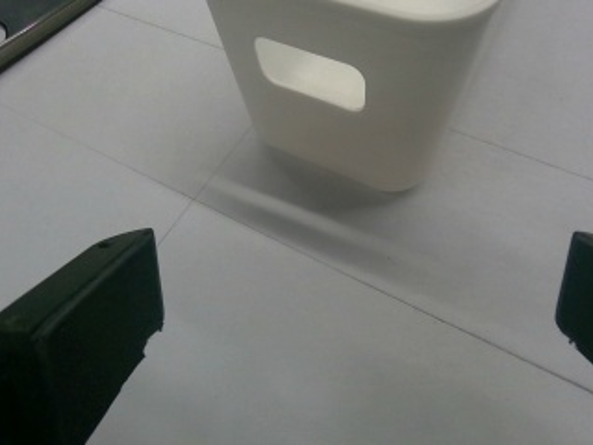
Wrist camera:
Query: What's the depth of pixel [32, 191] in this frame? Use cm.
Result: Around 20.6 cm.
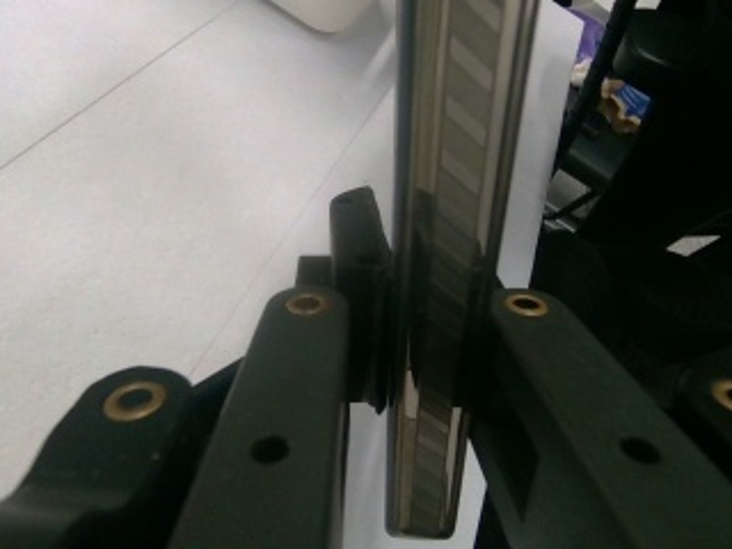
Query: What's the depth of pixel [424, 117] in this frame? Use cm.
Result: Around 6.3 cm.
